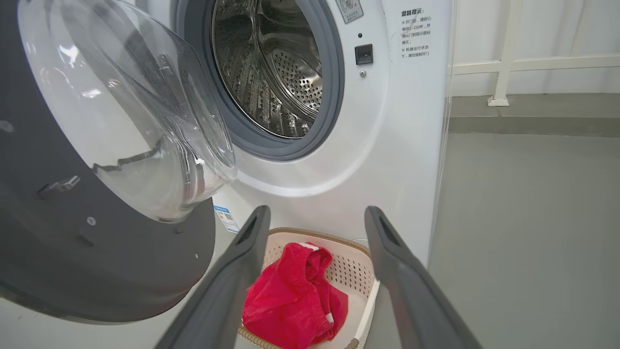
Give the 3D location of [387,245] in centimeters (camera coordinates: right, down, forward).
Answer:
(2.7, 1.8, 8.1)

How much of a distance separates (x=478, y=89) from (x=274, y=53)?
97.0 centimetres

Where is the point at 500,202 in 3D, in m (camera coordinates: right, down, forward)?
(0.564, 0.026, 0.685)

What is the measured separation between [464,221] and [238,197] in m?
0.633

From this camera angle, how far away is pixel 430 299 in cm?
6.3

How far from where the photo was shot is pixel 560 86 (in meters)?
1.001

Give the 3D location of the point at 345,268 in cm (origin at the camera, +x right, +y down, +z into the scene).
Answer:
(8.1, 16.7, 53.0)

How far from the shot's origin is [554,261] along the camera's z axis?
50.8 cm

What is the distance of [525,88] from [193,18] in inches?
54.61

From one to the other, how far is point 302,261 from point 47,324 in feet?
2.944

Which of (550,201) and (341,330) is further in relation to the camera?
(550,201)

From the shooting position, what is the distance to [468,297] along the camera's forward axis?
0.493 metres

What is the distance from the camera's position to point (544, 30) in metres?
0.882

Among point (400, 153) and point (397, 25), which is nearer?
point (397, 25)

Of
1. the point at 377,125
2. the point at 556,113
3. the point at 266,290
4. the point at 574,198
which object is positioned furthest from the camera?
the point at 556,113

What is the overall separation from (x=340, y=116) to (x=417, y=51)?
5.62 inches

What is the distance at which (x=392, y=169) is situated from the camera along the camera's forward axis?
0.372 meters

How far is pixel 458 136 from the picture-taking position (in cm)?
105.5

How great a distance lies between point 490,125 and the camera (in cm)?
98.1

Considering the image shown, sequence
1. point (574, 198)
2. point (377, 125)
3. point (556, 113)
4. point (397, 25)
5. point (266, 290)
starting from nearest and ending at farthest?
1. point (397, 25)
2. point (377, 125)
3. point (266, 290)
4. point (574, 198)
5. point (556, 113)

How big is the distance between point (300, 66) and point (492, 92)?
92.3 cm

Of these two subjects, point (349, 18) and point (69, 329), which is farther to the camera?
point (69, 329)

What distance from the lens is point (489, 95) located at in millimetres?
1088
